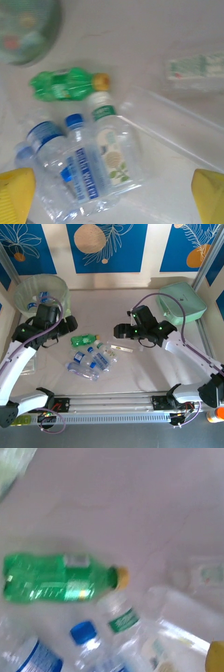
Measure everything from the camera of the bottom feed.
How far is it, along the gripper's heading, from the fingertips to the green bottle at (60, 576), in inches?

7.7 in more.

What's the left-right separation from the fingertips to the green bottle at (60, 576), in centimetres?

Just about 3.0 cm left.

